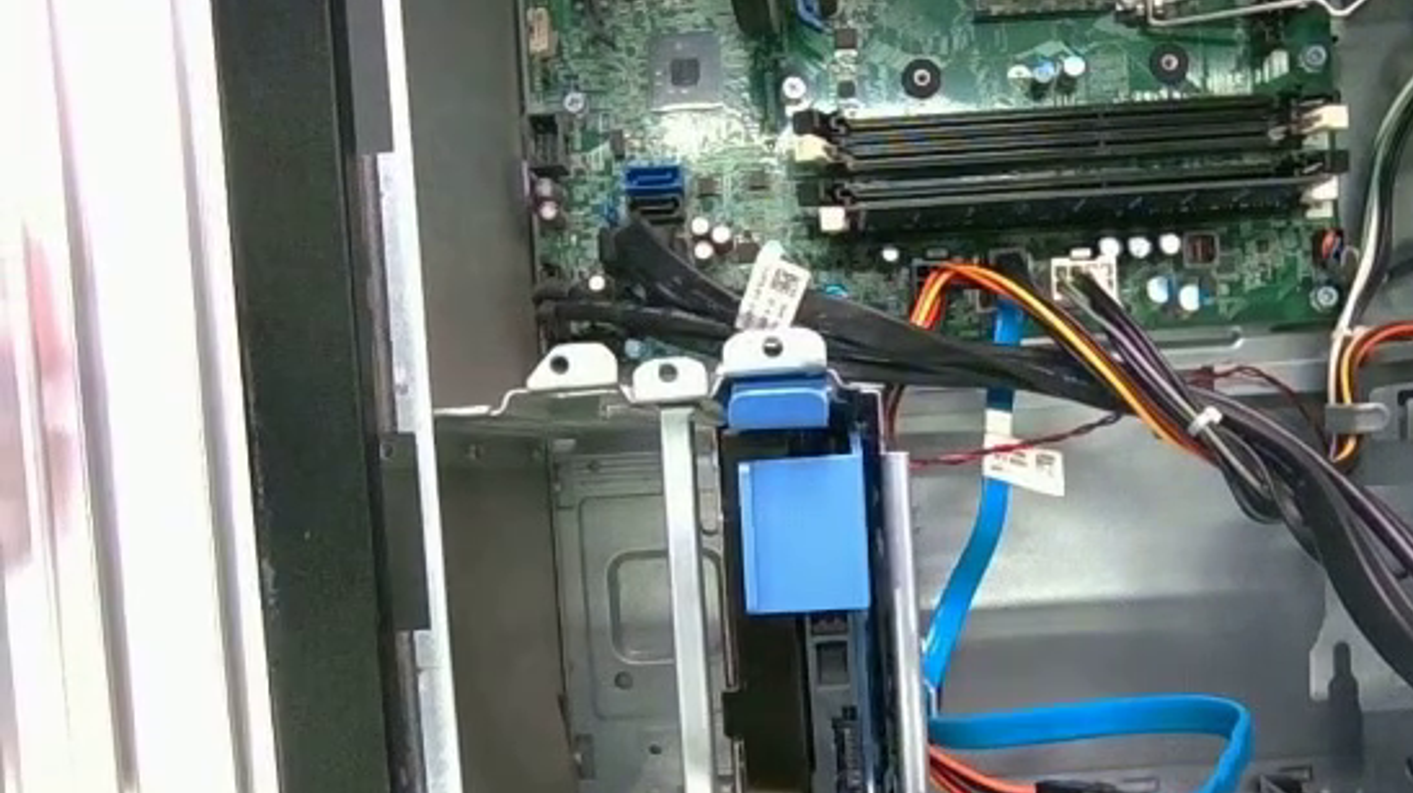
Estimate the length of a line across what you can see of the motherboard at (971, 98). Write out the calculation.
Physical span ≈ 24.1 cm
Edges: (528, 98), (1334, 98)
Apparent span = 1334 − 528 = 806 px
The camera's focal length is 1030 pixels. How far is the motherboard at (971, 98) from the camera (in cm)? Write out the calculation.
Depth = focal length × physical span / apparent span = 1030 × 24.1 / 806 = 30.8 cm
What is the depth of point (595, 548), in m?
0.33
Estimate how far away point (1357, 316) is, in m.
0.30
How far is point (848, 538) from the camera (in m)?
0.17
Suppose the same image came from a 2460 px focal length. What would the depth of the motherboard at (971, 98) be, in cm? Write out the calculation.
Depth = focal length × physical span / apparent span = 2460 × 24.1 / 806 = 73.6 cm
